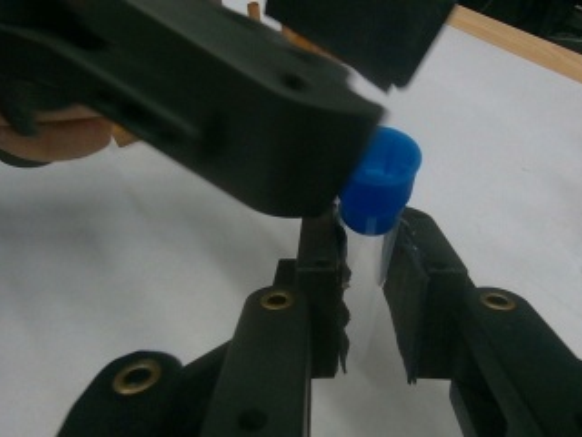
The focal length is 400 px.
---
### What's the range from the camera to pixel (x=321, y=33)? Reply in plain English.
It's 97 mm away.

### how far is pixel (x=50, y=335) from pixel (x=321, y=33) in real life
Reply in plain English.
Approximately 217 mm.

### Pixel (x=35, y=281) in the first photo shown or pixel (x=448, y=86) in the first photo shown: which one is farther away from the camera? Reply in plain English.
Pixel (x=448, y=86) in the first photo shown lies farther out.

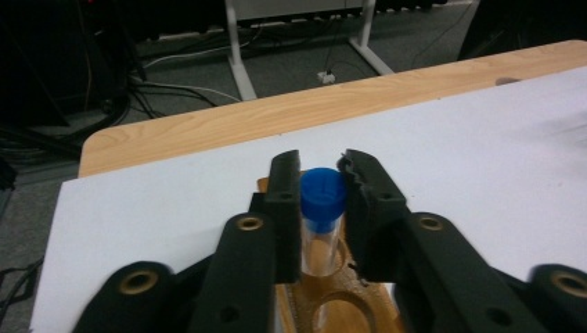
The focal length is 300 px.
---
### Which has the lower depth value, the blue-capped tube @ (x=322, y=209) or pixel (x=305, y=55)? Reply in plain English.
The blue-capped tube @ (x=322, y=209) is the nearer one.

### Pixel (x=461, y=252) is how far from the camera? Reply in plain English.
The depth is 61 mm.

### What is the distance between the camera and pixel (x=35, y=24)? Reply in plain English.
It's 970 mm away.

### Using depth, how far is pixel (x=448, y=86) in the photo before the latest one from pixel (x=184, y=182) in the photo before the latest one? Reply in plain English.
I get 253 mm.

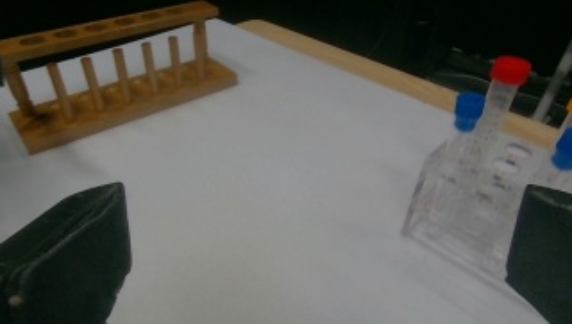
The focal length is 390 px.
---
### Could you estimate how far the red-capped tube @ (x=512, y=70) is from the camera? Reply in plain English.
Maybe 246 mm.

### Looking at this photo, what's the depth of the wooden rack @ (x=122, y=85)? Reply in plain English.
400 mm, roughly.

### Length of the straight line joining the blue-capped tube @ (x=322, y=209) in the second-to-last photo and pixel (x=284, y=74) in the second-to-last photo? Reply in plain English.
Just about 1577 mm.

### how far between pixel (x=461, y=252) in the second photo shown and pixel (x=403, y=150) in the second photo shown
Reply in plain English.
About 248 mm apart.

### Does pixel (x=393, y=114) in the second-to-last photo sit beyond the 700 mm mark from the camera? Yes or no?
no

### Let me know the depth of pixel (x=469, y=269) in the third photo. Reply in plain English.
I'd estimate 277 mm.

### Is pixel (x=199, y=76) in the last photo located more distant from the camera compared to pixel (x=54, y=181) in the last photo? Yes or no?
yes

